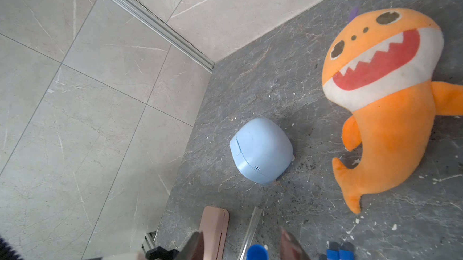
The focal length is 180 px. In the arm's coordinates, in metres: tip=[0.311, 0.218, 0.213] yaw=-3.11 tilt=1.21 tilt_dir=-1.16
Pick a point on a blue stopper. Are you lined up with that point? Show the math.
Blue stopper: pixel (257, 256)
Going straight down, the gripper lands at: (363, 255)
Gap right in the image ≈ -0.022 m
Gap up in the image ≈ -0.006 m
Image right, in the arm's axes = (cos(yaw), sin(yaw)) = (cos(-3.11), sin(-3.11)) = (-1.000, -0.032)
Image up, in the arm's axes = (-sin(yaw), cos(yaw)) = (0.032, -1.000)
Move = gap right × image right + gap up × image up = -0.022 × (-1.000, -0.032) + (-0.006) × (0.032, -1.000) = (0.022, 0.007) m
Goal = tip + move = (0.311, 0.218) + (0.022, 0.007) = (0.333, 0.225) m
Distance to move = √(0.022² + 0.007²) = 0.023 m
Lined up (within 0.02 m)? 0.023 ≥ 0.02, so no
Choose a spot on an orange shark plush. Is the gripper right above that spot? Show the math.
Orange shark plush: pixel (385, 50)
Going straight down, the gripper lands at: (363, 255)
Gap right in the image ≈ 0.103 m
Gap up in the image ≈ 0.166 m
Image right, in the arm's axes = (cos(yaw), sin(yaw)) = (cos(-3.11), sin(-3.11)) = (-1.000, -0.032)
Image up, in the arm's axes = (-sin(yaw), cos(yaw)) = (0.032, -1.000)
Move = gap right × image right + gap up × image up = 0.103 × (-1.000, -0.032) + 0.166 × (0.032, -1.000) = (-0.098, -0.169) m
Goal = tip + move = (0.311, 0.218) + (-0.098, -0.169) = (0.213, 0.049) m
Distance to move = √((-0.098)² + (-0.169)²) = 0.195 m
Lined up (within 0.02 m)? 0.195 ≥ 0.02, so no
